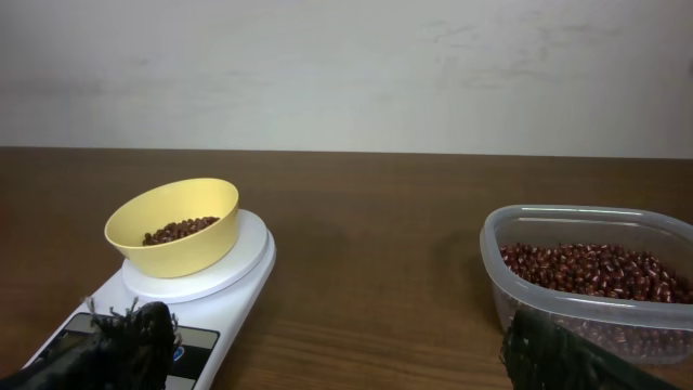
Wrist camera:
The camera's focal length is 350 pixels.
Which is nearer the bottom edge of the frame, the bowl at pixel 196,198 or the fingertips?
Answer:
The fingertips are nearer the bottom of the frame than the bowl at pixel 196,198.
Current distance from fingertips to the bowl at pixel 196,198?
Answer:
33.0 cm away.
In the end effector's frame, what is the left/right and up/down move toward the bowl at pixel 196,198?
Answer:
Move the gripper 16.2 cm left and 9.2 cm down.
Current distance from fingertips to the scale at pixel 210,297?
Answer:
25.2 cm away.
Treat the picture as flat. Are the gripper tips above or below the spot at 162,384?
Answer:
In the picture, the gripper tips are above the spot at 162,384.
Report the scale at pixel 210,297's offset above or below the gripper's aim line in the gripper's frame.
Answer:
Move 14.1 cm down.
